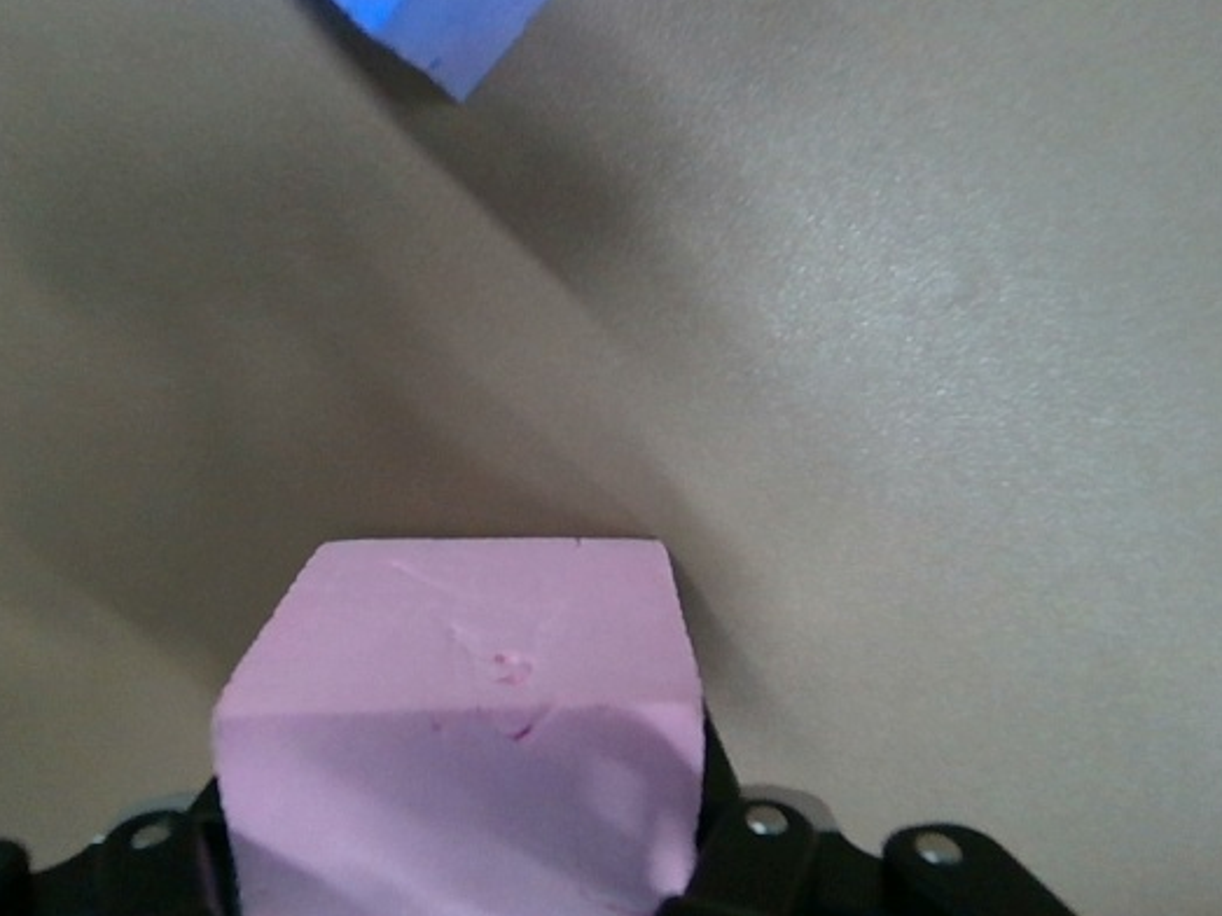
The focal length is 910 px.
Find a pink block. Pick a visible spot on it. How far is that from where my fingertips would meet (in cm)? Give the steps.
Where the fingertips would meet: at (487, 728), depth ~ 16.4 cm
Pink block: at (461, 720), depth ~ 10.9 cm
Ahead = object depth - fingertip depth = 10.9 - 16.4 = -5.5 cm
Right of the fingertips ~ 0.0 cm
Down from the fingertips ~ -2.1 cm
Total distance = sqrt(ahead**2 + right**2 + down**2) = sqrt((-5.5)**2 + 0.0**2 + (-2.1)**2) = 5.9 cm
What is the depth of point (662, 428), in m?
0.161
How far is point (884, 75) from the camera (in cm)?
14.7
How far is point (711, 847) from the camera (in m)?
0.107
